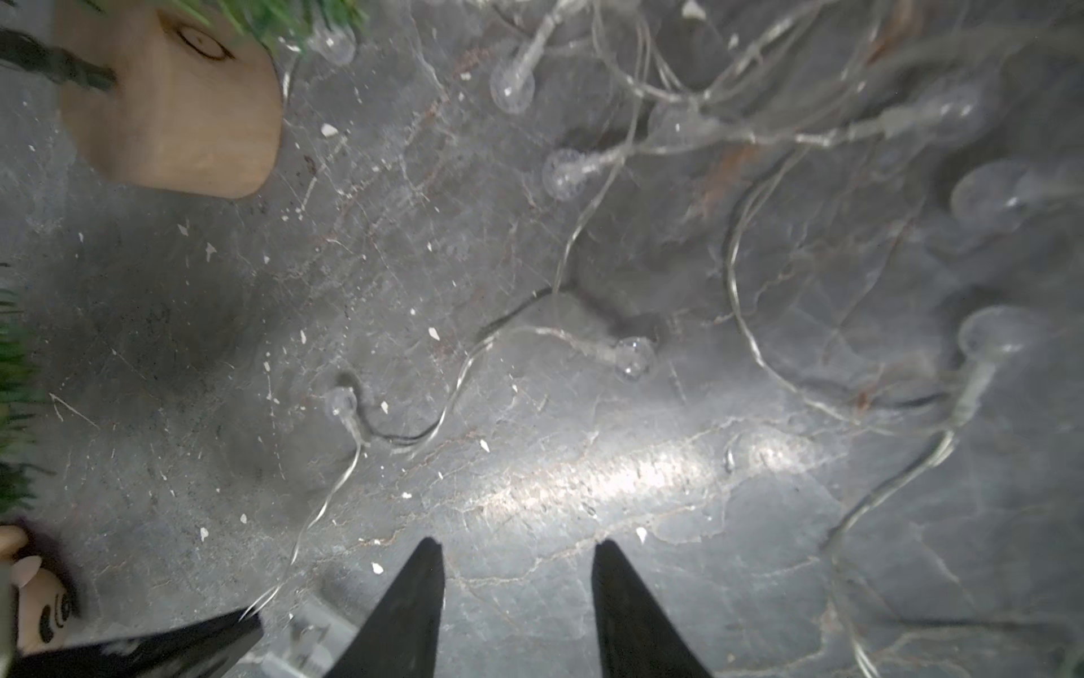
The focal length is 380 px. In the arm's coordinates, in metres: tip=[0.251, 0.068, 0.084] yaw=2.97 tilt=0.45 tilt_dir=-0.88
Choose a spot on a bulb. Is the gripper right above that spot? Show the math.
Bulb: pixel (634, 351)
Where the gripper would land: (585, 431)
Error right in the picture ≈ 0.018 m
Error up in the picture ≈ 0.036 m
Picture right, in the arm's axes = (cos(yaw), sin(yaw)) = (cos(2.97), sin(2.97)) = (-0.985, 0.171)
Picture up, in the arm's axes = (-sin(yaw), cos(yaw)) = (-0.171, -0.985)
Move = error right × picture right + error up × picture up = 0.018 × (-0.985, 0.171) + 0.036 × (-0.171, -0.985) = (-0.024, -0.032) m
Goal = tip + move = (0.251, 0.068) + (-0.024, -0.032) = (0.227, 0.036) m
Distance to move = √((-0.024)² + (-0.032)²) = 0.040 m
Lined up (within 0.02 m)? 0.040 ≥ 0.02, so no
